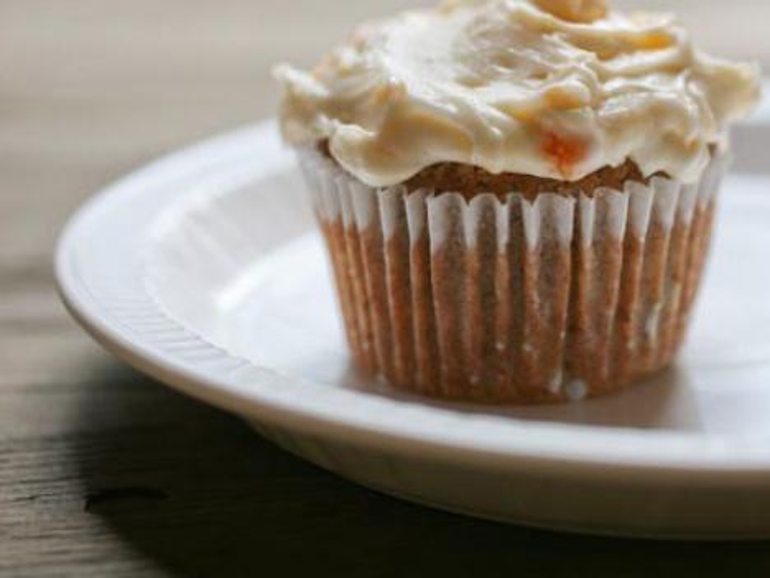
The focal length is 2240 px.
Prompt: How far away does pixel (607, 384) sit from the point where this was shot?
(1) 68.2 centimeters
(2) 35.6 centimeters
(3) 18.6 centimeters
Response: 2

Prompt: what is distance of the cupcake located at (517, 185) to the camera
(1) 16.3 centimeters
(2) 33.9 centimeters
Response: 2

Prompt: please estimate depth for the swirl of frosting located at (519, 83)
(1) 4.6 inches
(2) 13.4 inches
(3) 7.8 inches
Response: 2

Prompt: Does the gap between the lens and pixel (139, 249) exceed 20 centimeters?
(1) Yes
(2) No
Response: 1

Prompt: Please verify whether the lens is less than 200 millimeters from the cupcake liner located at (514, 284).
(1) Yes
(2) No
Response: 2

